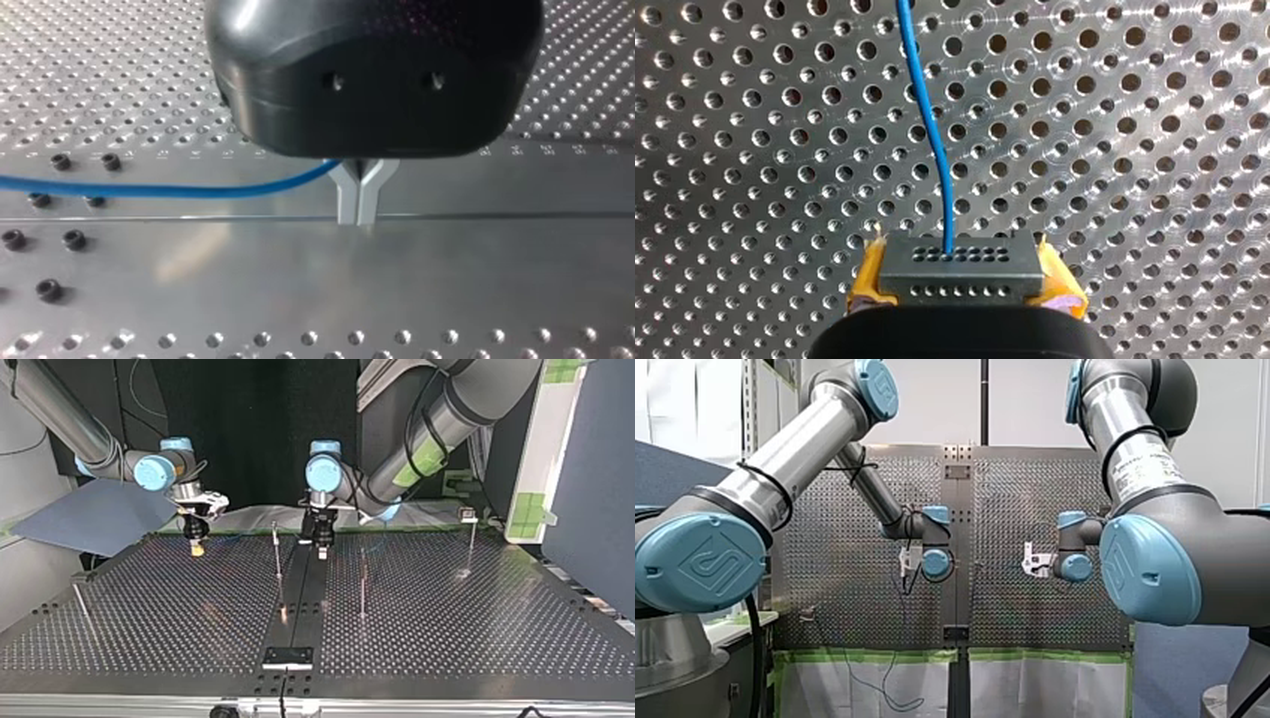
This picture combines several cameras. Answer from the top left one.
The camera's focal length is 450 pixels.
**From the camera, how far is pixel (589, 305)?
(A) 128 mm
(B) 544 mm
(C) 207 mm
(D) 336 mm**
C

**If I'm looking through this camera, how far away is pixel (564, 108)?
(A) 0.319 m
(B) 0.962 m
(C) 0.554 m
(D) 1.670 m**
A

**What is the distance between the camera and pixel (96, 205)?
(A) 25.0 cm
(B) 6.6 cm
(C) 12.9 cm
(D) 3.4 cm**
A

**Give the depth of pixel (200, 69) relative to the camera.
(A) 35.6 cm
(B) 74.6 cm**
A

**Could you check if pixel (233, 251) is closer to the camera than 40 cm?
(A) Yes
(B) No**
A

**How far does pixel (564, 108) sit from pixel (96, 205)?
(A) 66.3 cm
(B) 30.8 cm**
B

